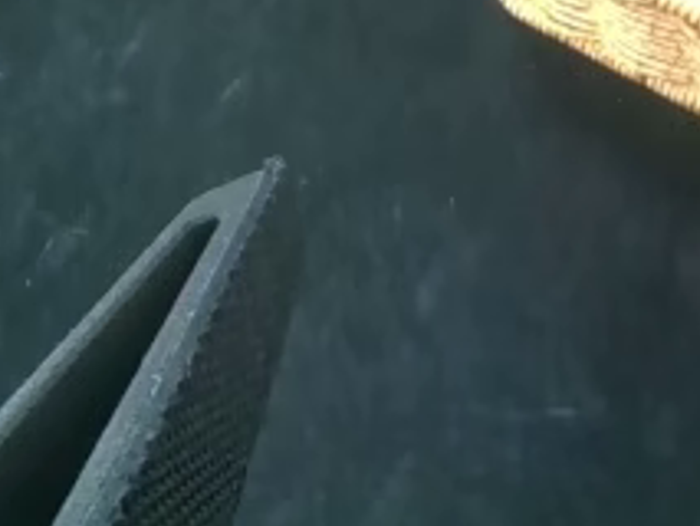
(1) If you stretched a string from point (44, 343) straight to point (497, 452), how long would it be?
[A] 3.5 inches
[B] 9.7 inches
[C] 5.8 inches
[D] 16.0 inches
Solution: C
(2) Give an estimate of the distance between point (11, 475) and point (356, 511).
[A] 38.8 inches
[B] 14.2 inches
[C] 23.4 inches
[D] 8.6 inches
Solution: D
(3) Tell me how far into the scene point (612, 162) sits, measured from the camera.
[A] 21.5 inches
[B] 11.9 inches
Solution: B
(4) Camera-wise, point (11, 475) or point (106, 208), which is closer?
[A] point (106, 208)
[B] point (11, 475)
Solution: B
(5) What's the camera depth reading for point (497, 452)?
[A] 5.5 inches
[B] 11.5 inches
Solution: B
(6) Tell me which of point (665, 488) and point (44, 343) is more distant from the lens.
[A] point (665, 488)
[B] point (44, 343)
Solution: B
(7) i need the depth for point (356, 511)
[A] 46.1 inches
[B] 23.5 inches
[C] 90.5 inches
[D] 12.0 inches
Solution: D
